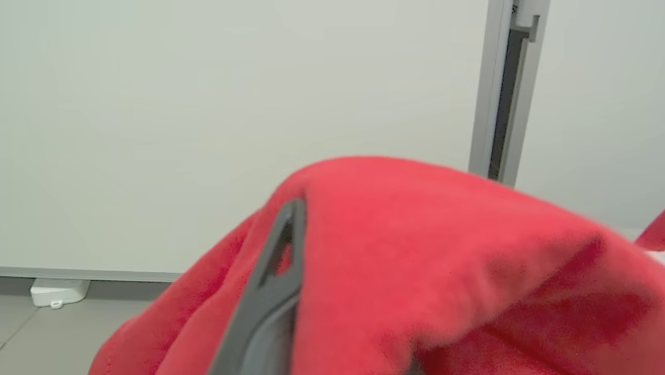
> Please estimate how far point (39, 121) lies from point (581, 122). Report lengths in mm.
Approximately 791 mm.
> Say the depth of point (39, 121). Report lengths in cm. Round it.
Approximately 72 cm.
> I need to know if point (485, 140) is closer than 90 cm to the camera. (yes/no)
Yes.
